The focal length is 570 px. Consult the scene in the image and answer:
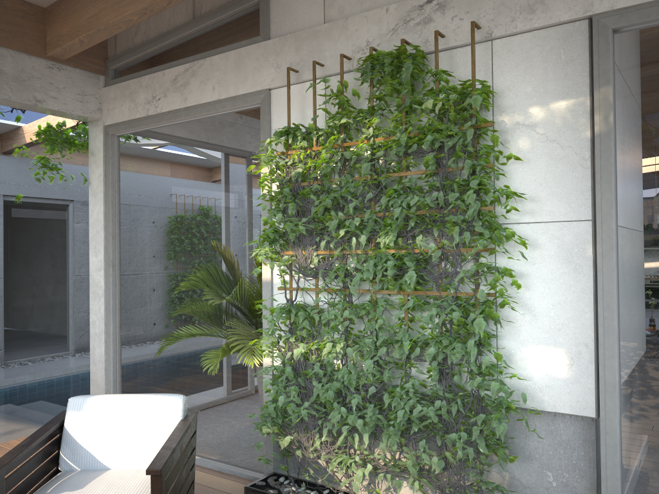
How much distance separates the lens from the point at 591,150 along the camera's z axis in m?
2.72

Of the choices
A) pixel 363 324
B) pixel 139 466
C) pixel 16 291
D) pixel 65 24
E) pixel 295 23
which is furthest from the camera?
pixel 16 291

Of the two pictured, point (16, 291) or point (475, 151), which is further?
point (16, 291)

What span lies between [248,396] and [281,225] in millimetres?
1278

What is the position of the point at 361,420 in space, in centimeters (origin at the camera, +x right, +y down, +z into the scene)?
(18, 94, 308)

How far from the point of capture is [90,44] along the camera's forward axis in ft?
14.1

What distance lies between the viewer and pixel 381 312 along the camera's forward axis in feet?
11.0

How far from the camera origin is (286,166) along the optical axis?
357cm

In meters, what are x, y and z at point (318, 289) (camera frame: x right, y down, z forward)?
(-0.06, 0.24, 3.24)

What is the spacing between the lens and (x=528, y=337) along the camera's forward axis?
9.45 ft

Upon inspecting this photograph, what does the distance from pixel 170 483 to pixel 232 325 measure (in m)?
1.48

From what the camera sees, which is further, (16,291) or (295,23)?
(16,291)

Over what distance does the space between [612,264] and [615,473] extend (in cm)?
97

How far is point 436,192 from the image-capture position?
9.85 feet

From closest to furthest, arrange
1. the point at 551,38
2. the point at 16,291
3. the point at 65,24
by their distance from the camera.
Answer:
1. the point at 551,38
2. the point at 65,24
3. the point at 16,291

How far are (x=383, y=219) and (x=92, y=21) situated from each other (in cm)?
262

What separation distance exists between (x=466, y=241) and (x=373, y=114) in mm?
899

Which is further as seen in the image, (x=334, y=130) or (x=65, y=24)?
(x=65, y=24)

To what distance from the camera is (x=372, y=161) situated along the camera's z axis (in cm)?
323

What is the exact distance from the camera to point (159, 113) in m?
4.45

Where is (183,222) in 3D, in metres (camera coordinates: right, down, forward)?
(-1.11, -0.19, 4.35)

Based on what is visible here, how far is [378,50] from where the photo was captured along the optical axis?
321 cm

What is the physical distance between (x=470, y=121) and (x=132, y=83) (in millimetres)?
2955
